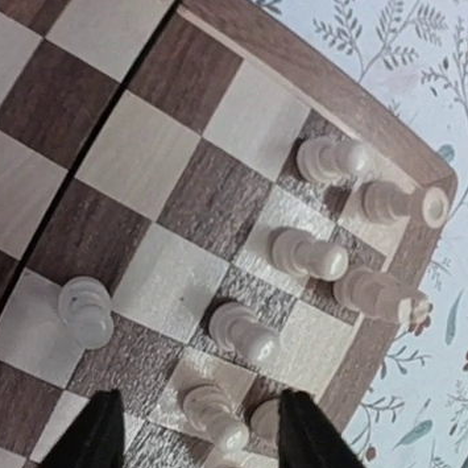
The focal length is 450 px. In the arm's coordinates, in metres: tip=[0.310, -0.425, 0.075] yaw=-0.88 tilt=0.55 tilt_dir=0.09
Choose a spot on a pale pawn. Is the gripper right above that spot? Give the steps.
Pale pawn: at (326, 160)
Where the gripper would land: (156, 345)
Gap right in the image ≈ 0.053 m
Gap up in the image ≈ 0.058 m
Image right, in the arm's axes = (cos(yaw), sin(yaw)) = (cos(-0.88), sin(-0.88)) = (0.637, -0.771)
Image up, in the arm's axes = (-sin(yaw), cos(yaw)) = (0.771, 0.637)
Move = gap right × image right + gap up × image up = 0.053 × (0.637, -0.771) + 0.058 × (0.771, 0.637) = (0.078, -0.004) m
New position = tip + move = (0.310, -0.425) + (0.078, -0.004) = (0.388, -0.429) m
Distance to move = √(0.078² + (-0.004)²) = 0.078 m
Lined up (within 0.02 m)? 0.078 ≥ 0.02, so no
